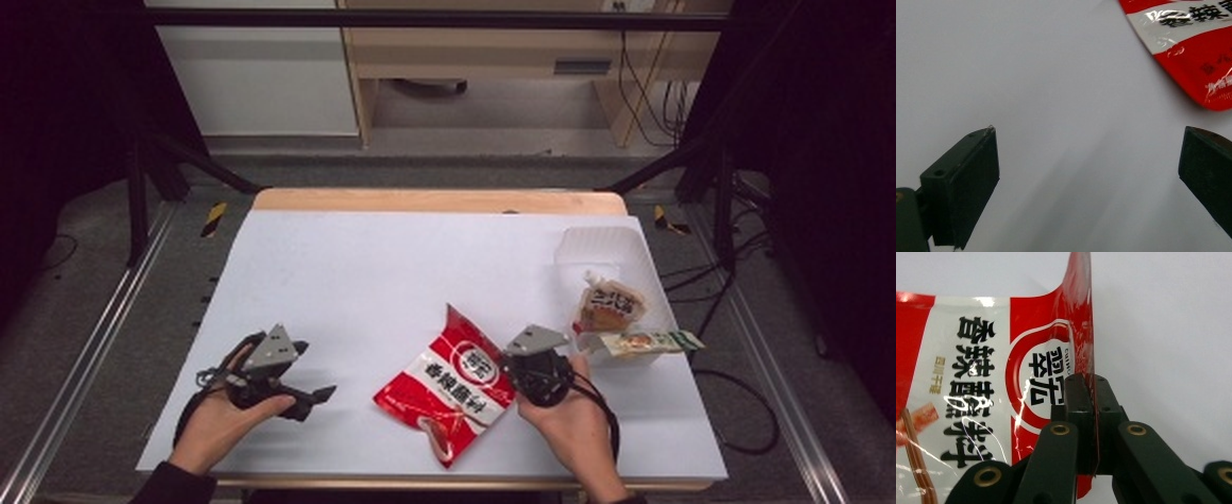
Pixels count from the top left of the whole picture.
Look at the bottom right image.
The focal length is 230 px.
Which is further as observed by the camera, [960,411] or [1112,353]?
[1112,353]

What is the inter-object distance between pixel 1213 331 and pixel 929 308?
23.1 cm

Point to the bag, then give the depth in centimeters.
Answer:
[945, 398], 13.9 centimeters

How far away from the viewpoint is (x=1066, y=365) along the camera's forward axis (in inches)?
6.37

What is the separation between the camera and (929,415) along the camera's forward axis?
132mm

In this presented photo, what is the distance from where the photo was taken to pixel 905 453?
4.75 inches

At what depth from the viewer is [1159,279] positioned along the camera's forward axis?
225mm

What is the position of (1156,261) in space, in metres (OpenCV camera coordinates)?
(0.097, -0.122, 0.238)

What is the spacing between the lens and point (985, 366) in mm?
157

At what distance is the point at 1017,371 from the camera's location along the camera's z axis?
160 mm

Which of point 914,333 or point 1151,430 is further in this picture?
point 914,333

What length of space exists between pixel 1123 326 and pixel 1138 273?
0.073 meters

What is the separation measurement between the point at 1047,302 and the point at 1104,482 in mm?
144

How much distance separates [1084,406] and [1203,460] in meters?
0.110

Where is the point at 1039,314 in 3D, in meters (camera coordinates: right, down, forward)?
(-0.020, -0.052, 0.186)

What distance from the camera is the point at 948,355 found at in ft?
0.500

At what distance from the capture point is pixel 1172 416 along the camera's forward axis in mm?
157

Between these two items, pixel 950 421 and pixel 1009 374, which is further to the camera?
pixel 1009 374
